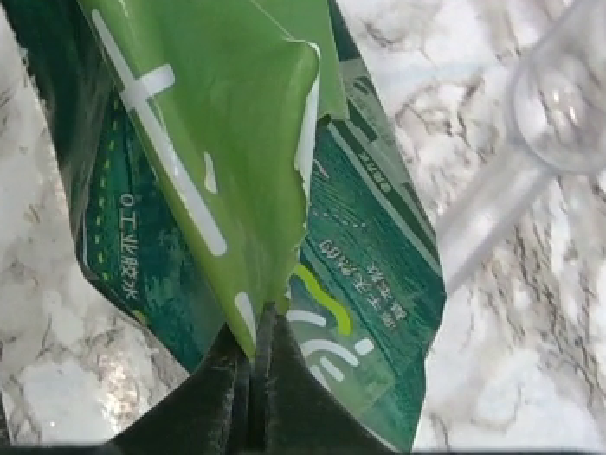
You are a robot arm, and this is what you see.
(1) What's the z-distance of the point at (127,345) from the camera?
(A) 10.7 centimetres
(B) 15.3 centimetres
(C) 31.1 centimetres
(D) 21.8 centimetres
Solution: C
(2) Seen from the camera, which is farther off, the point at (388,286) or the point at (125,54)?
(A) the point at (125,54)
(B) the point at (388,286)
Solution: B
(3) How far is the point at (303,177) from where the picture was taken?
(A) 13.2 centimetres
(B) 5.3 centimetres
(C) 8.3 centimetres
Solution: A
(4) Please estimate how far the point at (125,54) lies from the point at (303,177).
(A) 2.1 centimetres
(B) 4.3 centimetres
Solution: B
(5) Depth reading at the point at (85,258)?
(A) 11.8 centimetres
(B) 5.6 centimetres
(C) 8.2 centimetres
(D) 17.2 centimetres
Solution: D
